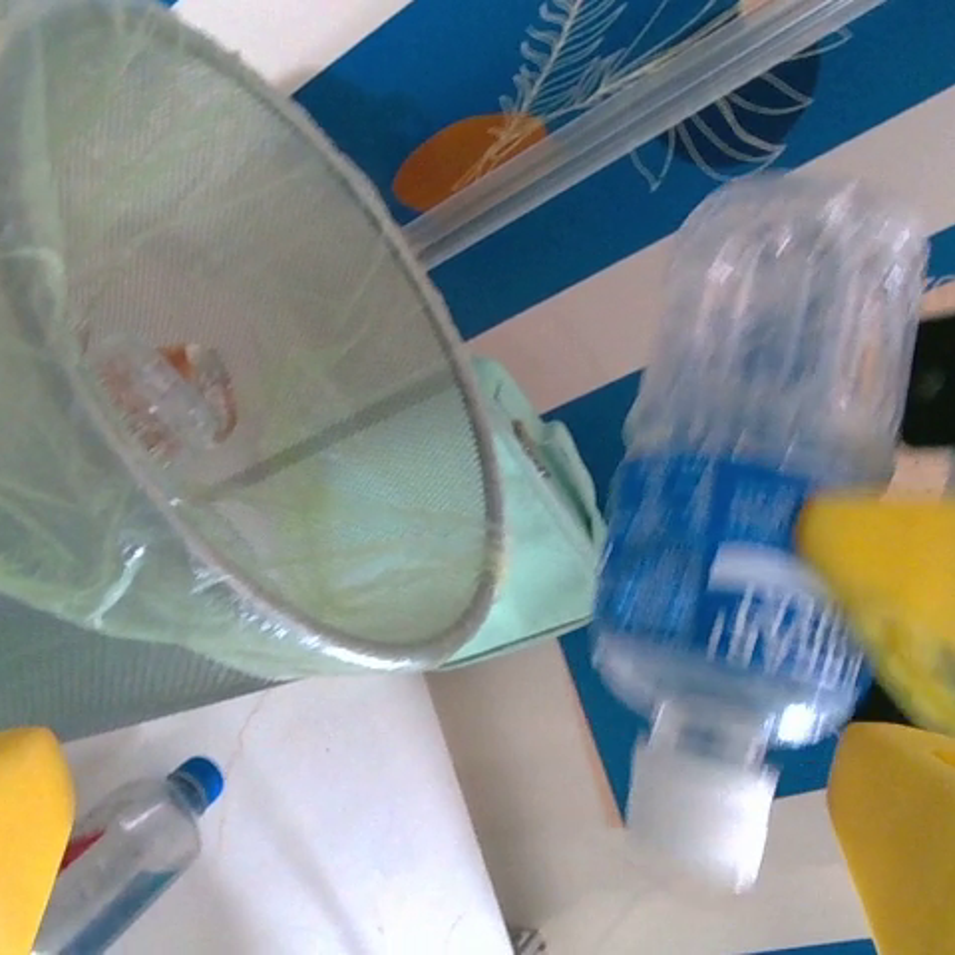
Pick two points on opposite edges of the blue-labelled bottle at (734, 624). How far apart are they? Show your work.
Actual size ~ 16.3 cm
Opposite edges: (701, 871), (796, 176)
Apparent size = sqrt((796 - 701)**2 + (871 - 176)**2) = 701 px
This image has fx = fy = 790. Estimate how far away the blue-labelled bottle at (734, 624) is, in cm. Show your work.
Depth = focal length * actual size / apparent size = 790 * 16.3 / 701 = 18.4 cm
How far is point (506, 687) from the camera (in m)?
0.815
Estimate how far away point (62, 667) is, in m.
0.263
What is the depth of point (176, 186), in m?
0.366
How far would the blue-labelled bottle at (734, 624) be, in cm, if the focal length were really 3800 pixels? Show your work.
Depth = focal length * actual size / apparent size = 3800 * 16.3 / 701 = 88.4 cm
